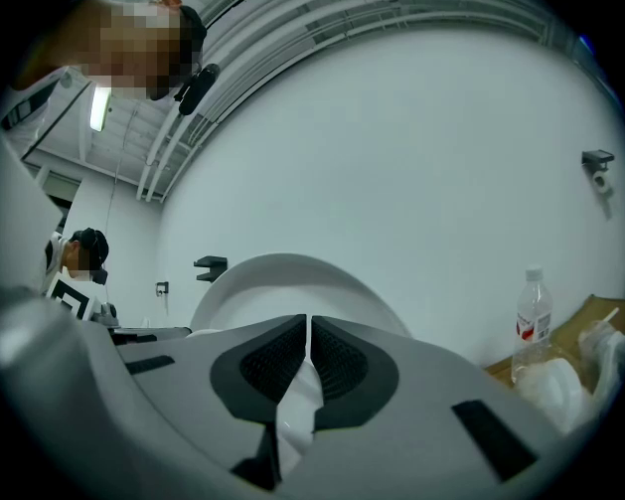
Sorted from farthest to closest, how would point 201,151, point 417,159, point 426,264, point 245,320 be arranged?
point 201,151, point 417,159, point 426,264, point 245,320

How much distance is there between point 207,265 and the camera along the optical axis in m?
0.608

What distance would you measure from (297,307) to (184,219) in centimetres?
146.0

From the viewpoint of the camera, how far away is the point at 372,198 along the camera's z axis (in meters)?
0.367

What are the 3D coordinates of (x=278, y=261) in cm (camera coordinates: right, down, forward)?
(-4.1, 1.5, 18.0)

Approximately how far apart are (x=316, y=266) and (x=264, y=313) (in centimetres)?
10.1

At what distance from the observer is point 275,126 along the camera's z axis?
64.3 centimetres

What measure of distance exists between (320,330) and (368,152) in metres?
0.486

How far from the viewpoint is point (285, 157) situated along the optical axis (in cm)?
55.3

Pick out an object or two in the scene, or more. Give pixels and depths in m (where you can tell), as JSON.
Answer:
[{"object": "lid", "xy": [285, 283], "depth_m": 0.187}, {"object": "water bottle", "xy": [532, 313]}]

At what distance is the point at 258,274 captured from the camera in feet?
0.650

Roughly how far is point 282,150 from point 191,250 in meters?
0.882

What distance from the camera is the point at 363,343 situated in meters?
0.066

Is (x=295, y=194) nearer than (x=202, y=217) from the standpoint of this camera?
Yes

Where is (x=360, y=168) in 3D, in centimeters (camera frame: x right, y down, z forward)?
(14.0, -23.9, 39.5)

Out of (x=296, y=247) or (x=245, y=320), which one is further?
(x=296, y=247)

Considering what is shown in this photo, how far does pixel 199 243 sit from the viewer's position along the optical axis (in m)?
0.812

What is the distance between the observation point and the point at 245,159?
706mm
